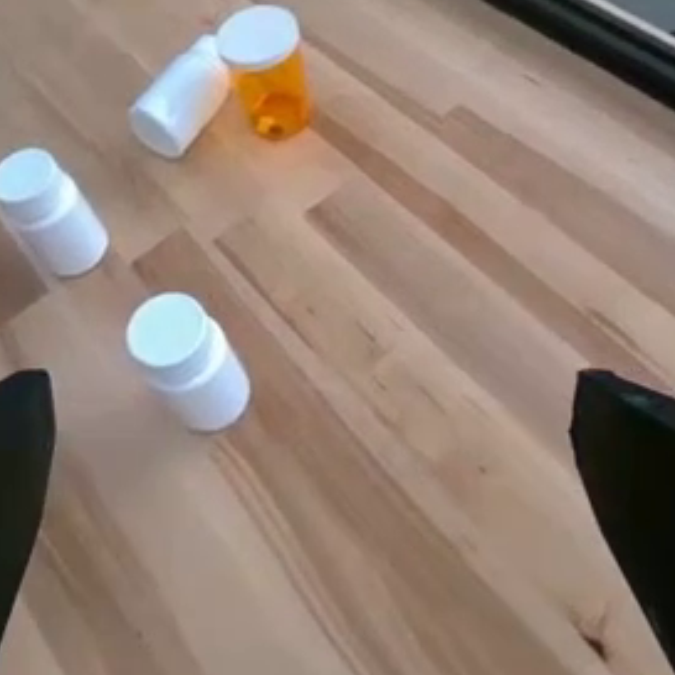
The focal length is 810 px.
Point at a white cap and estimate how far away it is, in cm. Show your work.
Location: (260, 30)
Edge pixels: (216, 38), (297, 38)
Apparent size = 297 − 216 = 81 px
True size ≈ 4.5 cm
Depth = focal length × true size ÷ apparent size = 810 × 4.5 ÷ 81 = 45.0 cm
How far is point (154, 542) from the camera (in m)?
0.36
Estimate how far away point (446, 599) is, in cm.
32.3
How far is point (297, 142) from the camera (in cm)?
47.3
